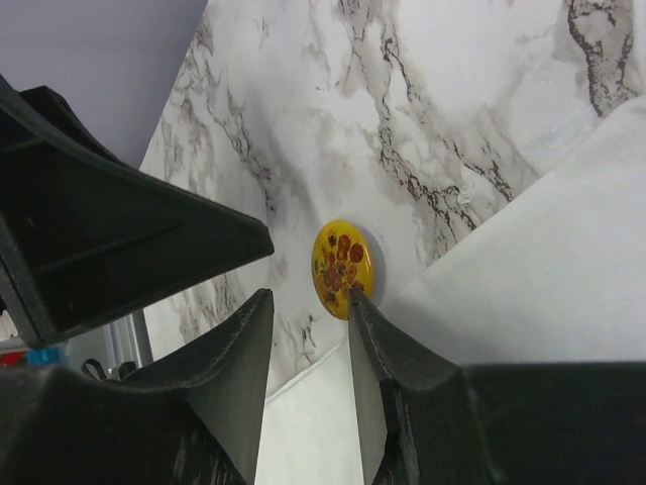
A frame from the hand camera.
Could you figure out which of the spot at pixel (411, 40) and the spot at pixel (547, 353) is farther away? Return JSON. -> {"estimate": "spot at pixel (411, 40)"}
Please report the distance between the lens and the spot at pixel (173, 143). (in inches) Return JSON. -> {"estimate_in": 13.1}
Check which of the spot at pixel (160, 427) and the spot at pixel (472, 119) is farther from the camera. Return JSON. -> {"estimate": "spot at pixel (472, 119)"}
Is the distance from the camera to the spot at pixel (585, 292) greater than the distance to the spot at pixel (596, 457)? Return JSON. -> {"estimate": true}
